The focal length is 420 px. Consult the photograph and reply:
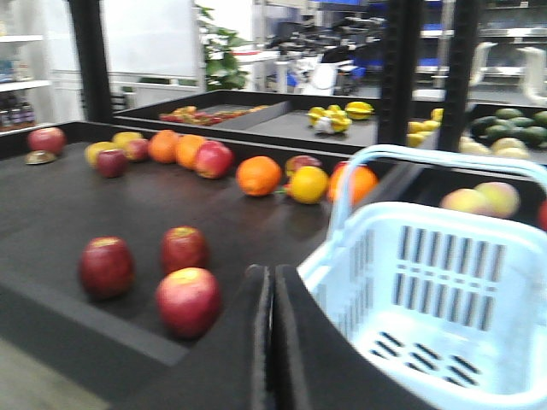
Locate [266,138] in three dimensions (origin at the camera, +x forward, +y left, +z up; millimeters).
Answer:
(1226, 10, 154)

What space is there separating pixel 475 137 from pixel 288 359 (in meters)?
1.446

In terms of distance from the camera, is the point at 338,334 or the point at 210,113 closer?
the point at 338,334

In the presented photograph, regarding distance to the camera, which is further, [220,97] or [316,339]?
[220,97]

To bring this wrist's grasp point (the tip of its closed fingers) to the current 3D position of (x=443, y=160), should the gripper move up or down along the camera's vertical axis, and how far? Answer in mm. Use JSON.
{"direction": "up", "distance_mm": 58}

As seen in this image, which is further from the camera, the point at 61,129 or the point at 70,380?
the point at 61,129

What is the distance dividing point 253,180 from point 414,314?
48.2cm

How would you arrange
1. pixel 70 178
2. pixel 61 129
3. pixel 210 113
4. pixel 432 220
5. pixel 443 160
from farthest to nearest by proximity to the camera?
pixel 210 113 → pixel 61 129 → pixel 70 178 → pixel 432 220 → pixel 443 160

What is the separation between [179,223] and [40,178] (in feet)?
1.650

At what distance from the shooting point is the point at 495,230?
45.8 cm

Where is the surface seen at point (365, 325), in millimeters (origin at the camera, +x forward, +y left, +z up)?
(522, -117, -165)

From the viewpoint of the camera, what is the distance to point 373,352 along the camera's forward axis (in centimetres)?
48.5

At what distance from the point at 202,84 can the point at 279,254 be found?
1.527 meters

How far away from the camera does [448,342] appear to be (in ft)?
1.627

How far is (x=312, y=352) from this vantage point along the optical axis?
0.075 m

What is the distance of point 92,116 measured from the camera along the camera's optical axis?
1.490 meters

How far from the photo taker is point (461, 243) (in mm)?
478

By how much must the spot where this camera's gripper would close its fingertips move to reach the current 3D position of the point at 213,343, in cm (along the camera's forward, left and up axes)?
(-4.3, 1.0, 0.2)

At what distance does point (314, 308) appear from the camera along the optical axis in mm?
93

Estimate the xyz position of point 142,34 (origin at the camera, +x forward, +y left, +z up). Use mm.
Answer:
(2137, 637, 789)

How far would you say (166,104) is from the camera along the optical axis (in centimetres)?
181.9

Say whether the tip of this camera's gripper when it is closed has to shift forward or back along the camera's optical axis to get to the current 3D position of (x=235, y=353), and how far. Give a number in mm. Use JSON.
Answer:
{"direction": "back", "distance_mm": 46}

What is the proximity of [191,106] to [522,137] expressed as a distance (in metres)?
1.321

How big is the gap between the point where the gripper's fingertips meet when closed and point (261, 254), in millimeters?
595

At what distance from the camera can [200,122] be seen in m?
1.639

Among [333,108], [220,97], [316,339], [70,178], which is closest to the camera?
[316,339]

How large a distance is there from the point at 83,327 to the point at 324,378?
0.425 m
